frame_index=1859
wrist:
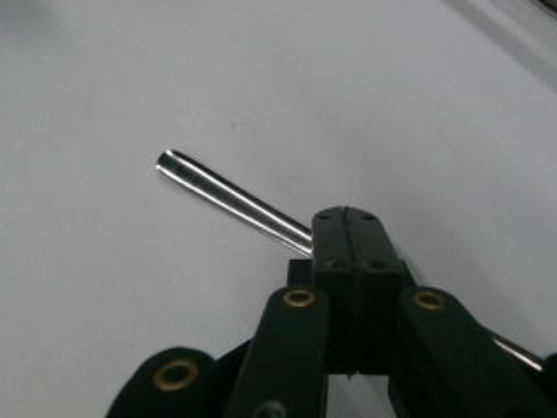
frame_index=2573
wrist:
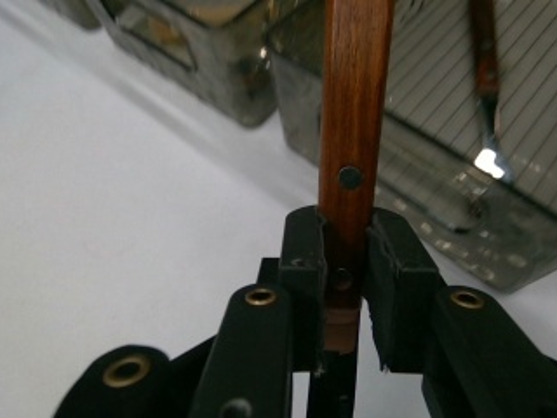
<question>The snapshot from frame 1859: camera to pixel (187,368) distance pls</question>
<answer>About 56 mm</answer>
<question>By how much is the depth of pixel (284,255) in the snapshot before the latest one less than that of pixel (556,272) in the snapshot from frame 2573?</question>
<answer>64 mm</answer>
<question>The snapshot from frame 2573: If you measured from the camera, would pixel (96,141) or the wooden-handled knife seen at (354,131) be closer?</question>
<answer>The wooden-handled knife seen at (354,131)</answer>
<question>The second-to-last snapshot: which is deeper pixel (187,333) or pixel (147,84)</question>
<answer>Pixel (147,84)</answer>
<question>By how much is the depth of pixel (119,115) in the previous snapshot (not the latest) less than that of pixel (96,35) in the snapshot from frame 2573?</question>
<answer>163 mm</answer>
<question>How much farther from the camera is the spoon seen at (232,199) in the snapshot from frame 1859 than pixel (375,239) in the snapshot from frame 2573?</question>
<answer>39 mm</answer>
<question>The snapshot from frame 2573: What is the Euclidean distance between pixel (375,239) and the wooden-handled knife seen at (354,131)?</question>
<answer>About 24 mm</answer>
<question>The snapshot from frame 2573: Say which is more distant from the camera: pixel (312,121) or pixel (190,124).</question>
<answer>Pixel (190,124)</answer>
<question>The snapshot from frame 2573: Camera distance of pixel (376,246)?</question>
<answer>About 83 mm</answer>
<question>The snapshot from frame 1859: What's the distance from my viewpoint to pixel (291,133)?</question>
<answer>About 132 mm</answer>
